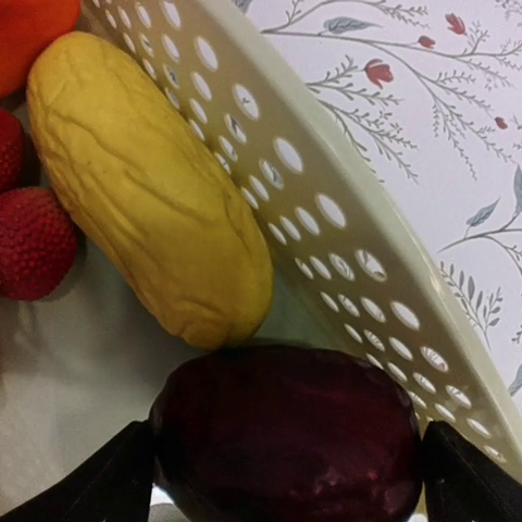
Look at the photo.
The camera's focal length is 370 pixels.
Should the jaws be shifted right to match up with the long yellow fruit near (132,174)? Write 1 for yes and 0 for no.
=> 0
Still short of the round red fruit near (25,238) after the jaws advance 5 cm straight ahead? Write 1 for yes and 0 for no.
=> 0
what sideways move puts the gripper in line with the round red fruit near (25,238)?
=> Left: 7.8 cm
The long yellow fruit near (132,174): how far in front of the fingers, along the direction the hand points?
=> Around 3.0 cm
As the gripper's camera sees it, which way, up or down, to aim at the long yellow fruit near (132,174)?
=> Up
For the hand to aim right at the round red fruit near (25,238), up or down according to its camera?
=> Up
